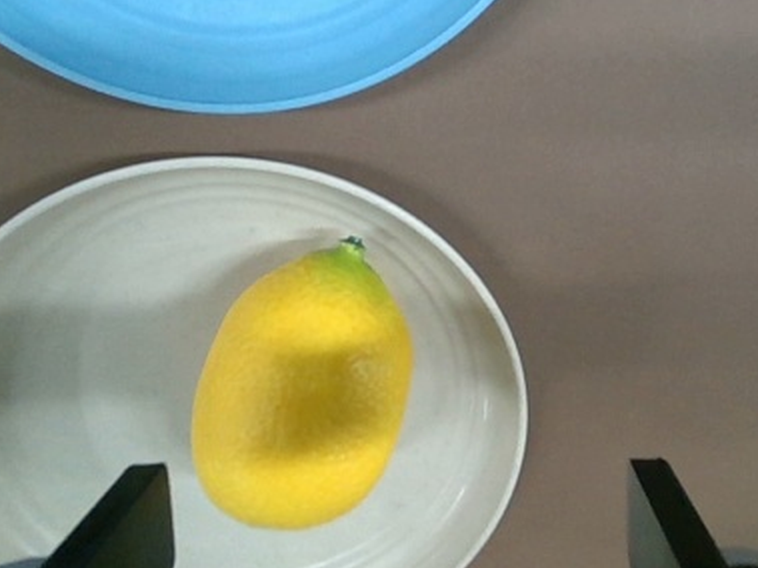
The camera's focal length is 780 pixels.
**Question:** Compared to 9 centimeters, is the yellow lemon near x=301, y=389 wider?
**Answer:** No.

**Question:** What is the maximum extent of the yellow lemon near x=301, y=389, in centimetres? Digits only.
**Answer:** 8.1

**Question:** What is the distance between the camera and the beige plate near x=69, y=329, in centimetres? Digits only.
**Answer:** 24.7

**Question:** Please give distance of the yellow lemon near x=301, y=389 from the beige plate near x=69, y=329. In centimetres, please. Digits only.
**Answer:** 9.2

